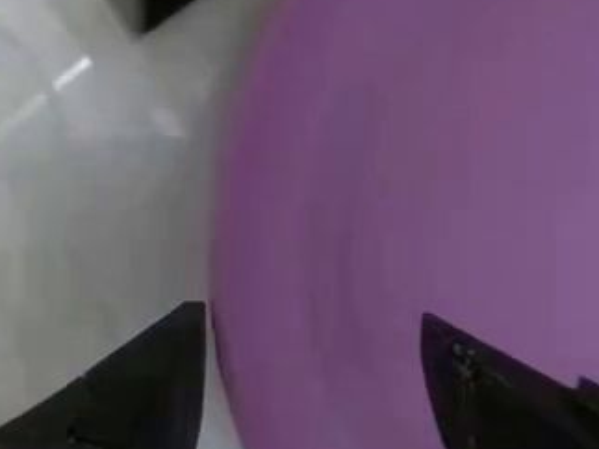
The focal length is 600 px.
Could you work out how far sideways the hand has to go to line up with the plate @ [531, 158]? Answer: Something like 6.0 cm to the right.
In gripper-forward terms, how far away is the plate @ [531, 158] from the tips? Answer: 4.9 cm along the approach axis.
